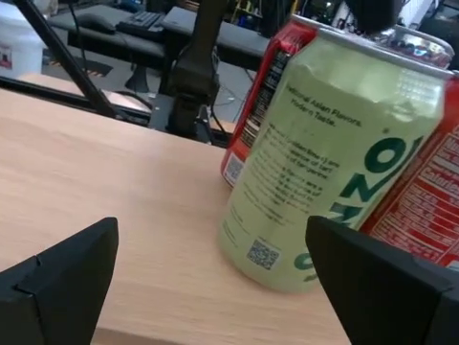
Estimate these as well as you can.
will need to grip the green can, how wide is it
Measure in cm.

6.4 cm

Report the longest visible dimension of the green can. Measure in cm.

12.5 cm

